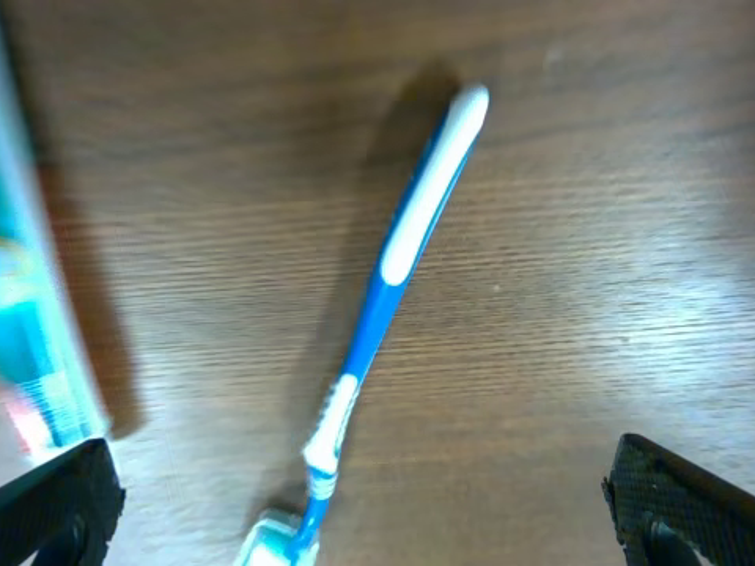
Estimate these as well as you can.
* **jaw tips to the toothbrush at <452, 142> forward along the approach axis:** 1.8 inches
* **Hand cam up/down from the gripper's centerline for the toothbrush at <452, 142>:** up
* **L/R of the toothbrush at <452, 142> w.r.t. gripper:** right
